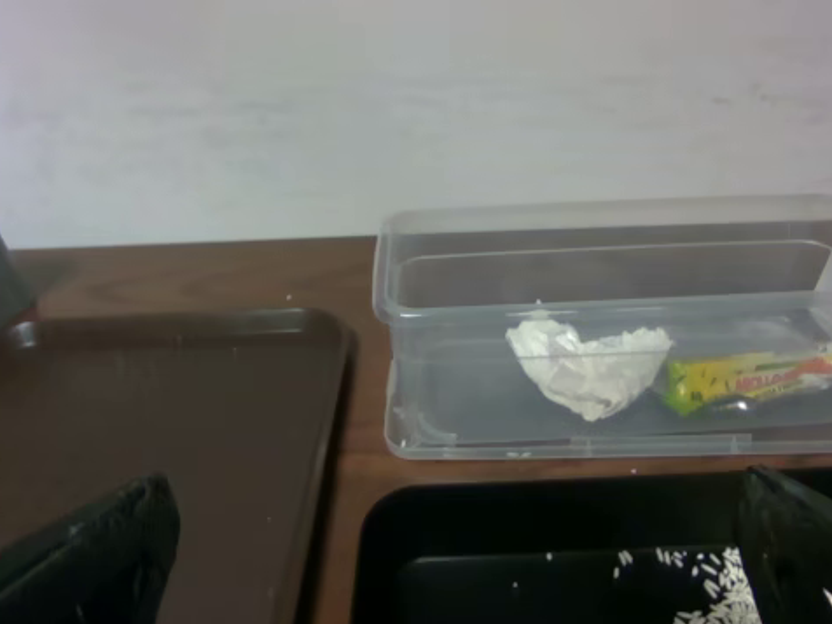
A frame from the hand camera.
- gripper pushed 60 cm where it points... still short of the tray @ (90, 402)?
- Nope.
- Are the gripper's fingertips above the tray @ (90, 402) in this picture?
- Nope.
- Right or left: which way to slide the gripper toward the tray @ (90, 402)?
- The answer is left.
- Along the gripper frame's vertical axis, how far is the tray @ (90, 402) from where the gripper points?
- Move the gripper 14.6 cm down.
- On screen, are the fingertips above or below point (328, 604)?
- In the shot, the fingertips are above point (328, 604).
